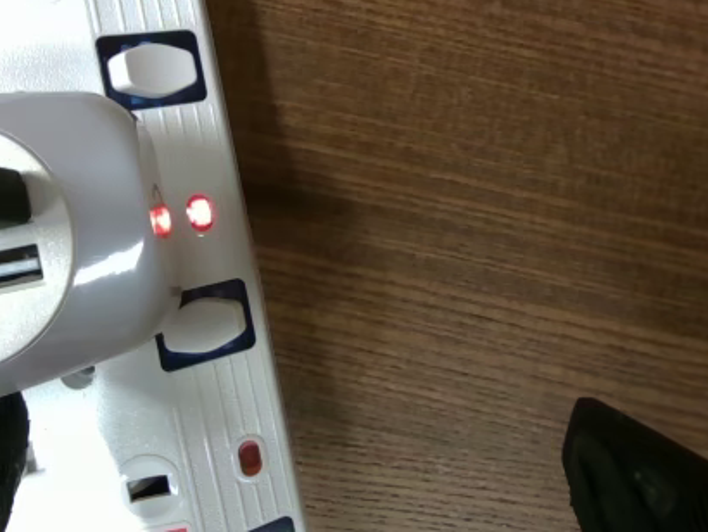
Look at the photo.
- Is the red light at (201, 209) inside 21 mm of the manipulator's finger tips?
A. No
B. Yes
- A. No
